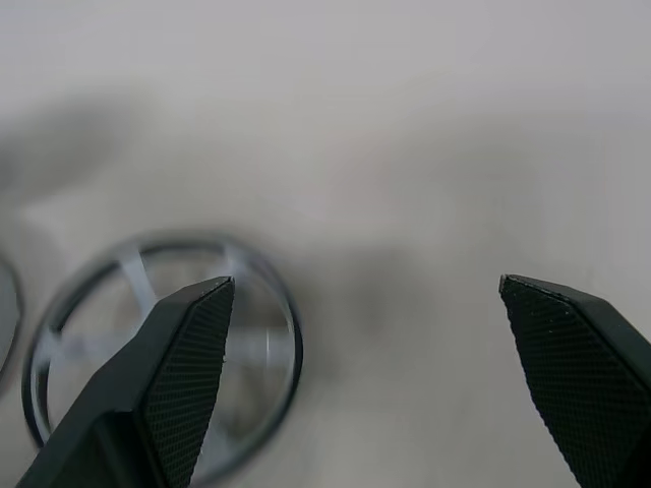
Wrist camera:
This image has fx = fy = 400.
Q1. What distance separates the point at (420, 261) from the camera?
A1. Approx. 0.135 m.

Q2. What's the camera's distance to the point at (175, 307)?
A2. Approx. 0.075 m.

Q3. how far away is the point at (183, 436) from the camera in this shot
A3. Approx. 0.068 m.

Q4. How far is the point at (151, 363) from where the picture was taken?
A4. Approx. 0.061 m.

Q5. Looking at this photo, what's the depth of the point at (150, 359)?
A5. Approx. 0.062 m.

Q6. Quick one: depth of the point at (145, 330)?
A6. Approx. 0.069 m.

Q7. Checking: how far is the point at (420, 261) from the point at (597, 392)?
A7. Approx. 0.072 m.

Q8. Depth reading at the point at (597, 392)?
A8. Approx. 0.066 m.

